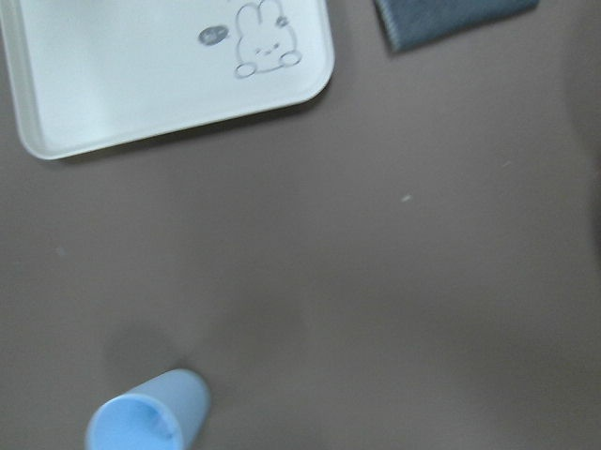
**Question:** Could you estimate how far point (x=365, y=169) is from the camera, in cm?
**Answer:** 38 cm.

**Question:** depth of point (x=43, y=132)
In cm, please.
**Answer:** 42 cm.

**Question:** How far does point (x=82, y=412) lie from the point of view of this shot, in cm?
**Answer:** 43 cm.

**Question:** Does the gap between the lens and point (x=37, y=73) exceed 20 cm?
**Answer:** Yes.

